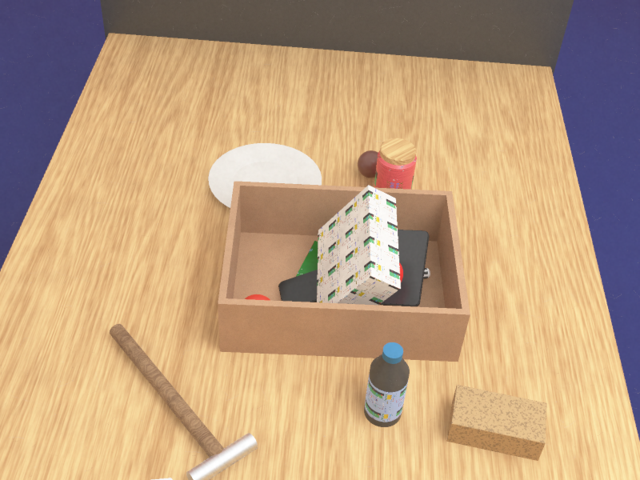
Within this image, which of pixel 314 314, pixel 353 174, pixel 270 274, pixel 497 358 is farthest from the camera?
pixel 353 174

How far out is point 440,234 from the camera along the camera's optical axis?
5.350 feet

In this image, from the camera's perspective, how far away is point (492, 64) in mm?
2135

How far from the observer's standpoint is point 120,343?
1.429 metres

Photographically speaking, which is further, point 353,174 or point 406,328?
point 353,174

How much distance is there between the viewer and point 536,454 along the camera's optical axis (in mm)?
1318

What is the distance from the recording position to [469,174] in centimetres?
182.1

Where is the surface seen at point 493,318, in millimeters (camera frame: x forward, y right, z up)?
(1534, 306, -139)

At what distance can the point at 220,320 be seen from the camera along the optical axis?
139.5 cm

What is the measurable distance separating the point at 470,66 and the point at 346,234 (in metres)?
0.830

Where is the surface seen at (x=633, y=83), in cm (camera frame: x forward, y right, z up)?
(334.3, 120.6, 60.2)

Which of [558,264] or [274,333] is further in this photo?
[558,264]

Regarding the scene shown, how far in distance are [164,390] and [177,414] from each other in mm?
47

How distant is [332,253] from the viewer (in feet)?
4.908

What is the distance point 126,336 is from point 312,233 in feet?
1.364

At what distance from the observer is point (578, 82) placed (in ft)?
10.919

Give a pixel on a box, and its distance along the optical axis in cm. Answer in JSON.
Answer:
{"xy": [360, 251], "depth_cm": 141.6}

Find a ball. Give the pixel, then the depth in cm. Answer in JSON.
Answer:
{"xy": [368, 163], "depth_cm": 175.7}

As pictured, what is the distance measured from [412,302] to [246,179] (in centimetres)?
46.1
